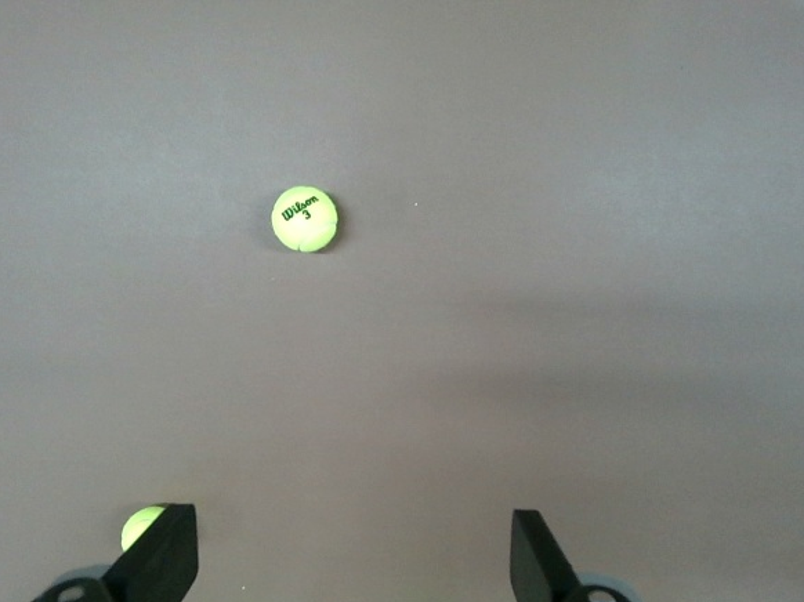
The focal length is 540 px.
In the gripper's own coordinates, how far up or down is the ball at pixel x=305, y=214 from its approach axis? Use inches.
6.0 in up
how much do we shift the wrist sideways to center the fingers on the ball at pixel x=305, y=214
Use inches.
2.9 in to the left
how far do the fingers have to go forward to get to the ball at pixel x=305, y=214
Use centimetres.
39.4 cm
